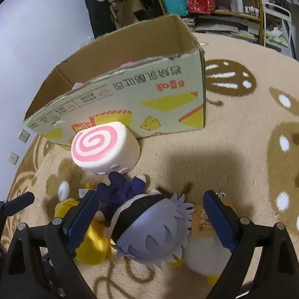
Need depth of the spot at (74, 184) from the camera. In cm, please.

Estimated at 20.1 cm.

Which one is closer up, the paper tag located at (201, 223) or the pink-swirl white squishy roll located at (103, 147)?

It's the paper tag.

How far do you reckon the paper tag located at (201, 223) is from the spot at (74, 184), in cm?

About 19.2 cm, straight-line.

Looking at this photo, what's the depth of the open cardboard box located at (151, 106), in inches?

The open cardboard box located at (151, 106) sits about 5.3 in away.

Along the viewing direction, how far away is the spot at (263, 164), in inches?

About 4.9 in from the camera.

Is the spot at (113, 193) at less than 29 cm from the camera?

Yes.

